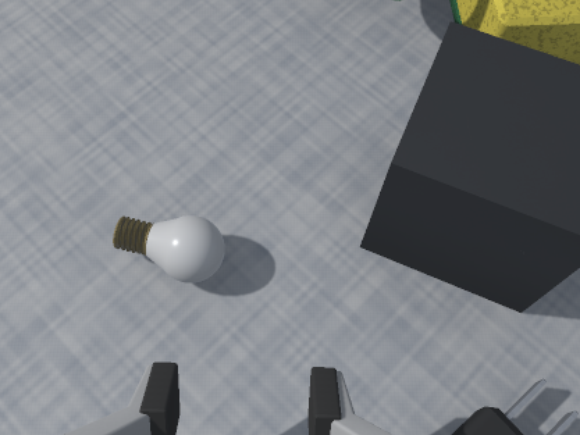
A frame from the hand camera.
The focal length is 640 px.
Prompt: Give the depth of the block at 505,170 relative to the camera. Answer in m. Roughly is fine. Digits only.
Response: 0.18

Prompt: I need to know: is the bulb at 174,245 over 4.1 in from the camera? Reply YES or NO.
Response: YES

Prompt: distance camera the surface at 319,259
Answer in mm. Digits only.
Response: 234

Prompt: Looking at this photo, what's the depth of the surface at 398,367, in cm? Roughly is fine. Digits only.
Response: 22

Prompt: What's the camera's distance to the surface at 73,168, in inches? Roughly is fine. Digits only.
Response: 10

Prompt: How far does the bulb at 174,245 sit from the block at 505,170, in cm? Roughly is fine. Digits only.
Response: 10

